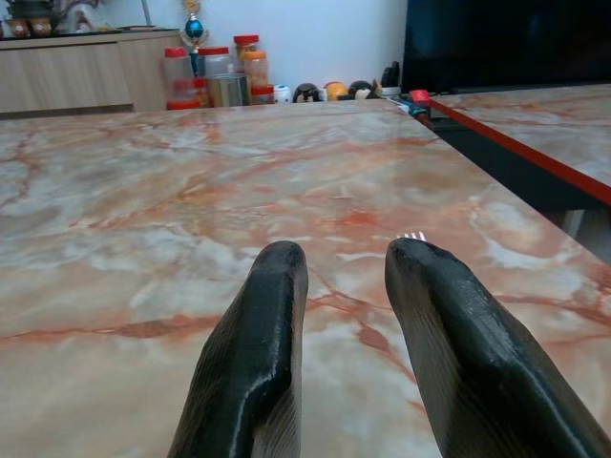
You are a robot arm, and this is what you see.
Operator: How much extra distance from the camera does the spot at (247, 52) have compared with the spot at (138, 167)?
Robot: Looks like 84.4 cm.
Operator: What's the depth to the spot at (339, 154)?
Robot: Depth: 54.7 cm.
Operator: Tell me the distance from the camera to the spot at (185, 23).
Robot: It's roughly 144.1 cm from the lens.
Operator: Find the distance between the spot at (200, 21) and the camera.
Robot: It's 144.9 cm away.
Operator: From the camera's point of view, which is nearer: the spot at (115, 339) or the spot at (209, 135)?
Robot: The spot at (115, 339) is nearer.
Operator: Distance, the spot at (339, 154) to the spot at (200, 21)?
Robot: About 120.3 cm apart.
